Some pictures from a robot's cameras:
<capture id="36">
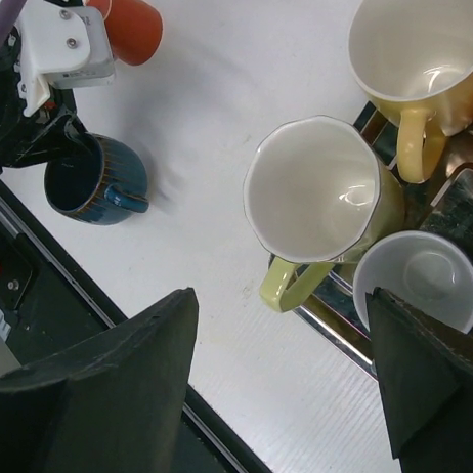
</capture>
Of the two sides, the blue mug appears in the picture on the left.
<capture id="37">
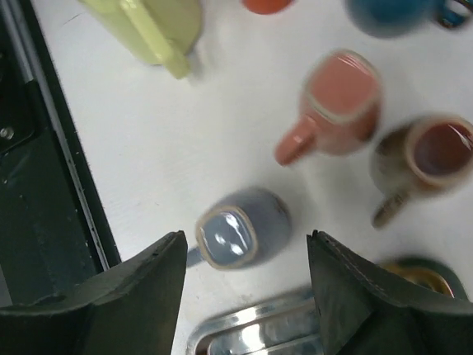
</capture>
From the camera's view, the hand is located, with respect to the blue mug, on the left.
